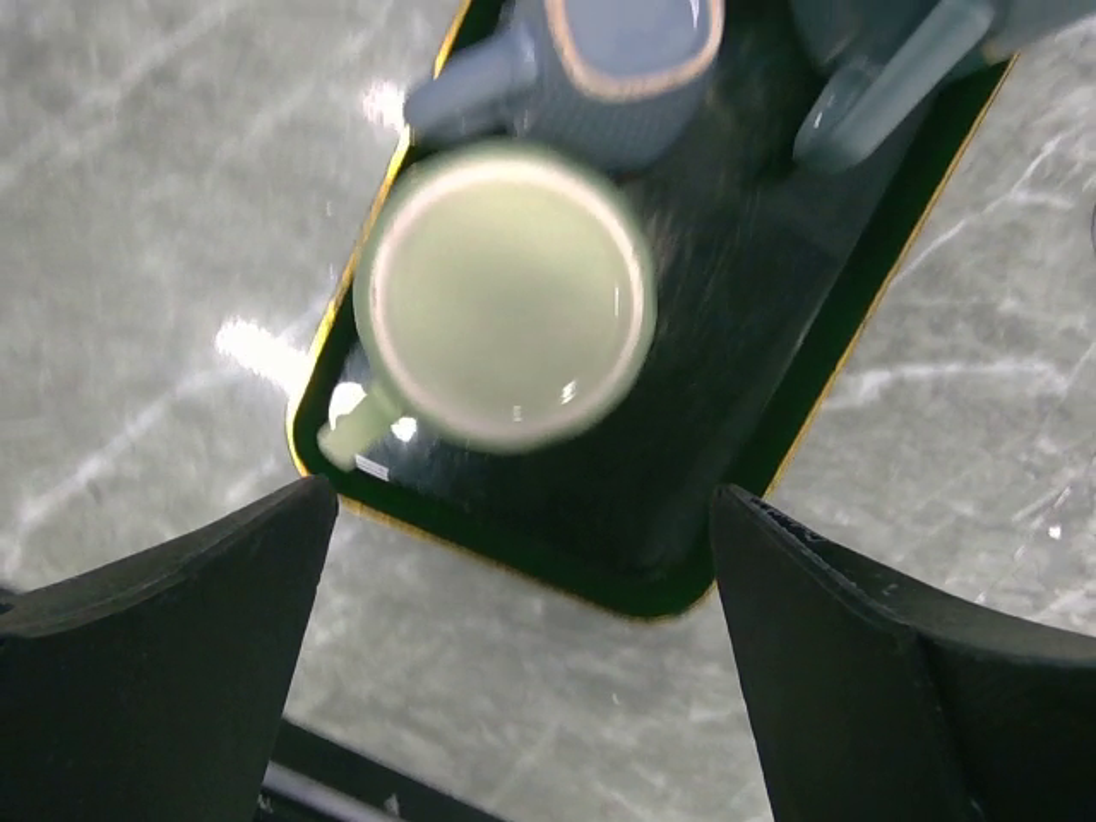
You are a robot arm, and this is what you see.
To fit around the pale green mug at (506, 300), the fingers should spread 3.1 in.
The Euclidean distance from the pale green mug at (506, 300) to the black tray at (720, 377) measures 5.2 in.
